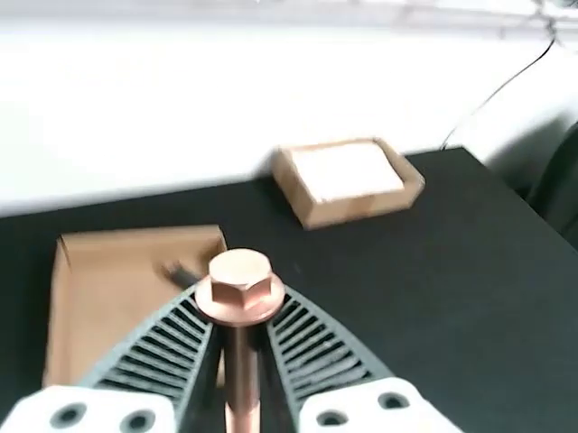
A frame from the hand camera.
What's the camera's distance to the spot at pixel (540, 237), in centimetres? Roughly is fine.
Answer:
That's 66 cm.
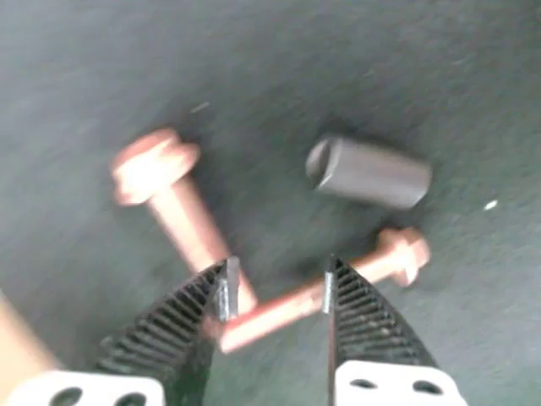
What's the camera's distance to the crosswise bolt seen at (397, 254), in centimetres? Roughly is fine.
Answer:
That's 15 cm.
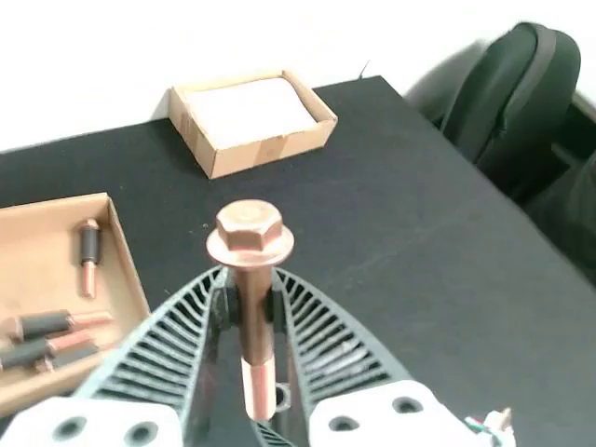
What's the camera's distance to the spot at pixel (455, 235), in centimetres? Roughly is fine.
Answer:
That's 63 cm.
